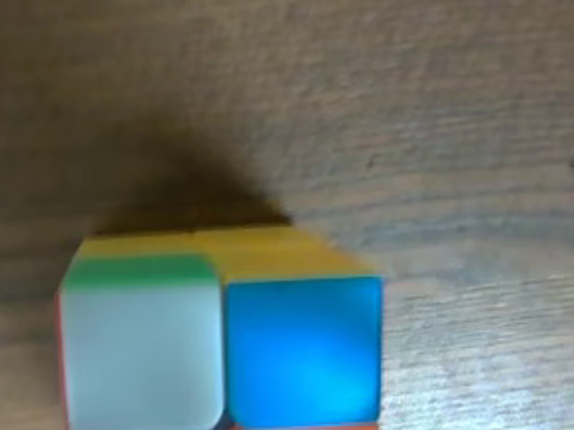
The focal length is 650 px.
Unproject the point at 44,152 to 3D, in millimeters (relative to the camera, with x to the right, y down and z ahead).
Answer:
(-53, -14, 137)

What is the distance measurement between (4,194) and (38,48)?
0.033 m

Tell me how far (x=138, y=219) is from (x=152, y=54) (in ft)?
0.120

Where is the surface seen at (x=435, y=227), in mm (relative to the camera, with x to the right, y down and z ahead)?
(34, 3, 159)

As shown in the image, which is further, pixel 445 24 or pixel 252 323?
pixel 445 24

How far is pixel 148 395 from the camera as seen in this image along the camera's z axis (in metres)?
0.097

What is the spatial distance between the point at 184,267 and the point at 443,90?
0.261 feet

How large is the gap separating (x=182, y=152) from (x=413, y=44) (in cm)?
5.7

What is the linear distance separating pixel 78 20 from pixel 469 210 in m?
0.099

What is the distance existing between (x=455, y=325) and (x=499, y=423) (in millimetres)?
29

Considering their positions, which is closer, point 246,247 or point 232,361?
point 232,361

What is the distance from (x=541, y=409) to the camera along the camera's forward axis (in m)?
0.171

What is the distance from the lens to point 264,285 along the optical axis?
9.9 centimetres

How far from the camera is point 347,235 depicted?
15.5 cm

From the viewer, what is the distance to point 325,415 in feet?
0.338

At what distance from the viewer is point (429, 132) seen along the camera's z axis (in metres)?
0.156

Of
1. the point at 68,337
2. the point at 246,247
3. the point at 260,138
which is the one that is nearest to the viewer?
the point at 68,337

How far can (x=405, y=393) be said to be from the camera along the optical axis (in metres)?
0.163

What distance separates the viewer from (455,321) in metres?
0.163

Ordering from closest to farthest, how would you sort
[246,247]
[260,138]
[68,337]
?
[68,337], [246,247], [260,138]

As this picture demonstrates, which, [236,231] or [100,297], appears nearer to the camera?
[100,297]

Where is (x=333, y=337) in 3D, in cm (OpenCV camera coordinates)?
(0.7, 1.9, 10.2)

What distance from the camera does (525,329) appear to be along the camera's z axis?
16.8 cm
